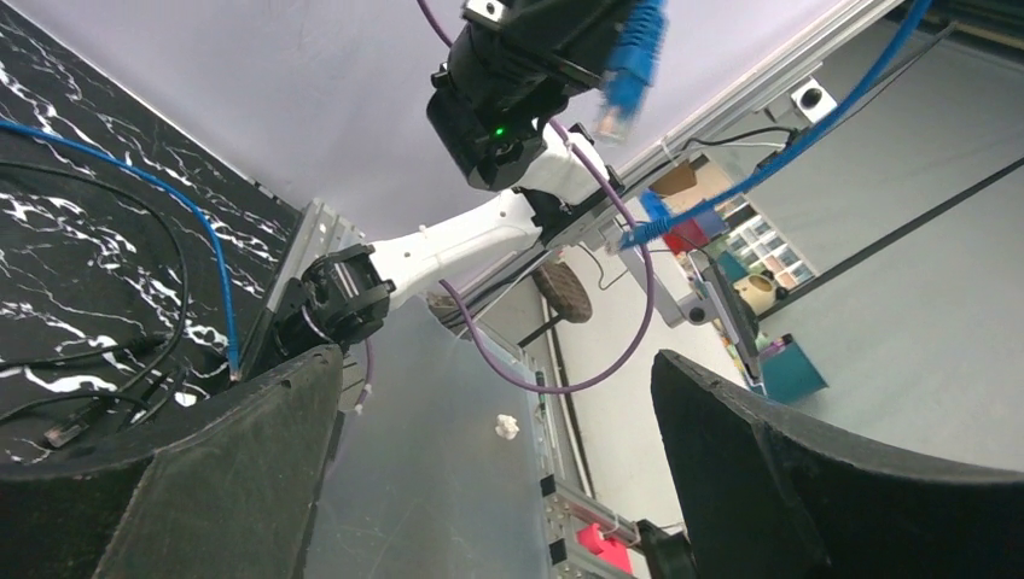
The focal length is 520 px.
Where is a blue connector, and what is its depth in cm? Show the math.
Position in the image: (630, 66)
Endpoints: (606, 64), (654, 73)
Size in pixels = √((654 − 606)² + (73 − 64)²) = 49 px
Physical size ≈ 1.5 cm
Depth = focal length × physical size / size in pixels = 520 × 1.5 / 49 = 15.9 cm
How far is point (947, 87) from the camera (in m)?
2.935
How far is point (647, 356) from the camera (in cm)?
296.6
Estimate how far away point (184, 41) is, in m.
0.637
